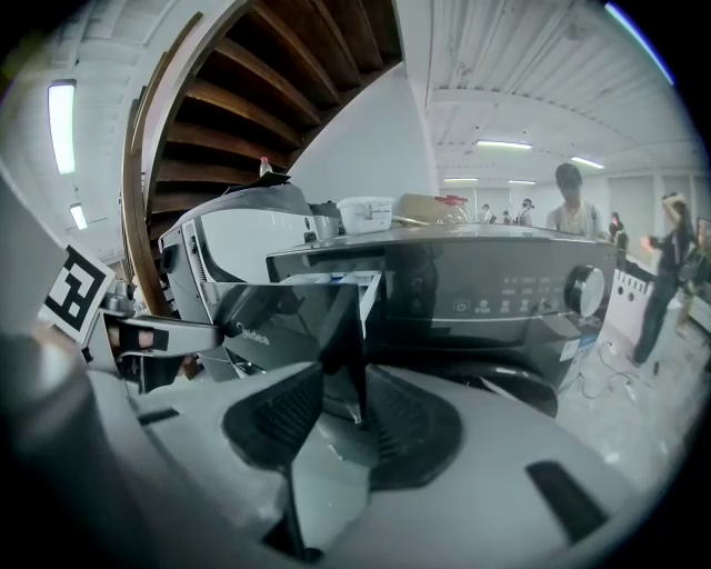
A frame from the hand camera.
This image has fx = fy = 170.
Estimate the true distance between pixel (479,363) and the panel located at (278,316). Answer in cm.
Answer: About 22.7 cm, straight-line.
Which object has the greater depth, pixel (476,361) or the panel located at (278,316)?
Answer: I think pixel (476,361).
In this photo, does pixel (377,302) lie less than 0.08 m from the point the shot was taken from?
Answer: no
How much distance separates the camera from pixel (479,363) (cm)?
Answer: About 16.2 cm from the camera.
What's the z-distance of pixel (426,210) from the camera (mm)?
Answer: Roughly 1220 mm from the viewpoint.
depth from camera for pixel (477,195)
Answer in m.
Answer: It's 3.599 m away.
